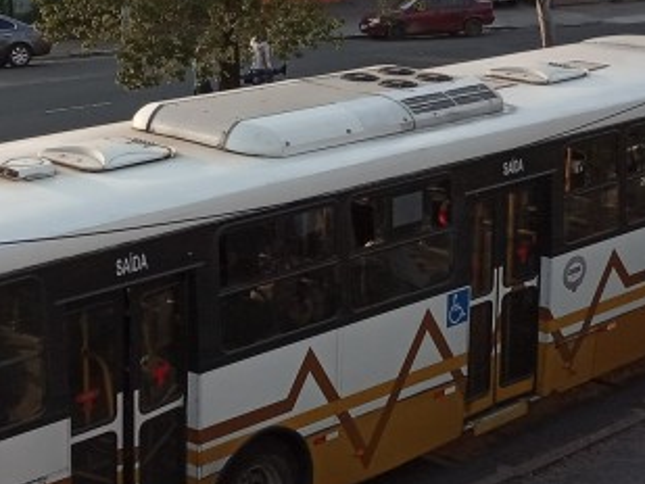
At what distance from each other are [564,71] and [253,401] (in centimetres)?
555

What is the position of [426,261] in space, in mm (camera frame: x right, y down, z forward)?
(816, 156, 13236)

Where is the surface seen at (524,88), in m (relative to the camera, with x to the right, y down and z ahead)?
(1.83, -1.38, 15.36)

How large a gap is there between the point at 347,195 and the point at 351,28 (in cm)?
3783

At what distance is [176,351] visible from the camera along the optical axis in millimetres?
11342

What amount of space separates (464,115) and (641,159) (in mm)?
2395

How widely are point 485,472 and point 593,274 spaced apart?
2108mm

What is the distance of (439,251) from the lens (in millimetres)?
13334

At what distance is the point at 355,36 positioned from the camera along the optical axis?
1899 inches

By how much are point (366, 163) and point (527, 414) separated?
3725 mm

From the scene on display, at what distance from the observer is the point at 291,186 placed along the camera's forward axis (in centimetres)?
1195

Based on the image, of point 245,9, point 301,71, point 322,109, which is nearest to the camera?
point 322,109

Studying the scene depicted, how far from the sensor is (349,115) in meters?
12.9

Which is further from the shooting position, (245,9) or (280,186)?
(245,9)

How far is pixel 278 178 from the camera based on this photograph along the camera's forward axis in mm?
11904

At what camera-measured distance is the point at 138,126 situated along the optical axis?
1316 cm

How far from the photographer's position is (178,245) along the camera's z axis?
1120cm

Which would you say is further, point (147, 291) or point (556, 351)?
point (556, 351)

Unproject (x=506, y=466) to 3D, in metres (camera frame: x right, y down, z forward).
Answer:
(1.55, 1.90, 14.25)

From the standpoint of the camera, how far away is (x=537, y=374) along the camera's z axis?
14545mm

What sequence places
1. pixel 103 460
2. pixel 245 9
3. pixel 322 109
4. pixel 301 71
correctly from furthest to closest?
pixel 301 71
pixel 245 9
pixel 322 109
pixel 103 460

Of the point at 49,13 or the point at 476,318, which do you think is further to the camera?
the point at 49,13

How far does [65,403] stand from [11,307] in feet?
2.46
